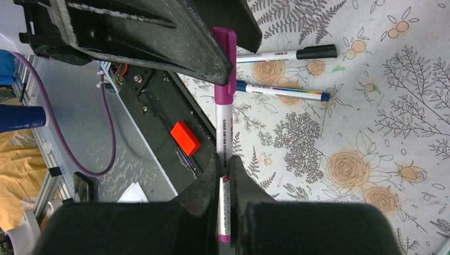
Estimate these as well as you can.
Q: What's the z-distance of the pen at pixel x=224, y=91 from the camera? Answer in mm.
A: 128
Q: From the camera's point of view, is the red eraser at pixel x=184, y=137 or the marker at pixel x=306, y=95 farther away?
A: red eraser
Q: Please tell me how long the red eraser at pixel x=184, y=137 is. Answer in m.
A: 0.052
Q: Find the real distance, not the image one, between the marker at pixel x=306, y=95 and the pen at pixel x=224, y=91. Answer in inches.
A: 6.1
